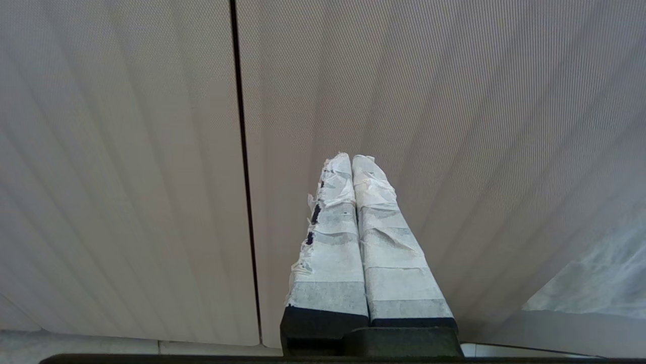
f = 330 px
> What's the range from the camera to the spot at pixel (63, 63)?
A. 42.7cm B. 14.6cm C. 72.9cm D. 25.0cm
D
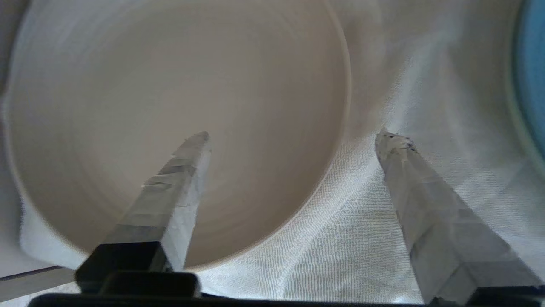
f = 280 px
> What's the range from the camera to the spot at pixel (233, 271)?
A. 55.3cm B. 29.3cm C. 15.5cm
C
